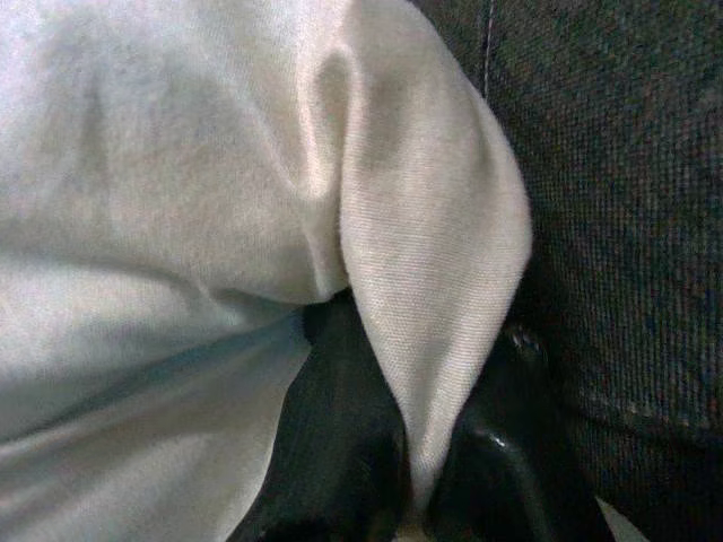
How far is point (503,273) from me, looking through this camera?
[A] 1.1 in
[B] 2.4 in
B
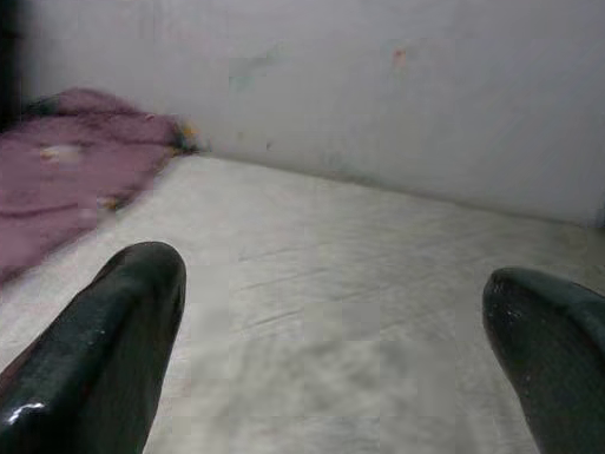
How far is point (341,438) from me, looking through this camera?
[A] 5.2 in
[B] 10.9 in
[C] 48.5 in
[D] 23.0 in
D
